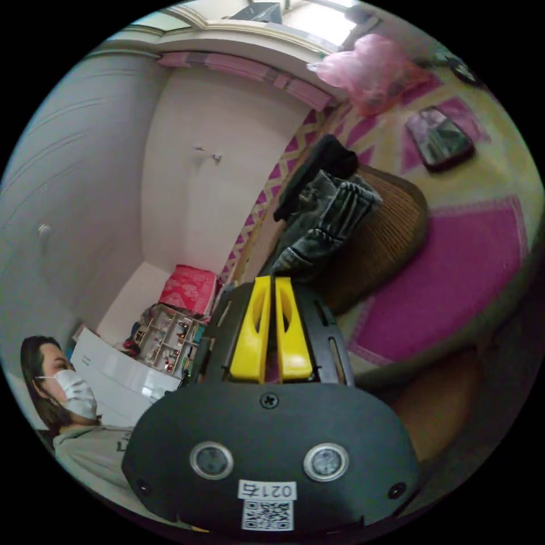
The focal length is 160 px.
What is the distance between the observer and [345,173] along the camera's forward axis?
435 mm

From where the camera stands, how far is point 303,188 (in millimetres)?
616

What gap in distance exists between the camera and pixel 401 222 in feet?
0.66

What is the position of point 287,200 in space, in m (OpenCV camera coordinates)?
(0.067, -0.359, 0.695)

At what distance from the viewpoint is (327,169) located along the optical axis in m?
0.48

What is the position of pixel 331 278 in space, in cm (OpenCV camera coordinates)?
(11.6, 0.3, 30.3)

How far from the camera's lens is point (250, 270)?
4.223 feet

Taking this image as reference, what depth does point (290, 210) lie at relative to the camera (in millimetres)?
718

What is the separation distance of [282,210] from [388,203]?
0.56 m

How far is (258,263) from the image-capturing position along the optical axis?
1.10m

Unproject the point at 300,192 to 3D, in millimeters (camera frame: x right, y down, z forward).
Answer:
(118, -372, 640)

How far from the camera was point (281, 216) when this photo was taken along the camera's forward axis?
75.9 centimetres

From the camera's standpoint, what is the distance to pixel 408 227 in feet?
0.61
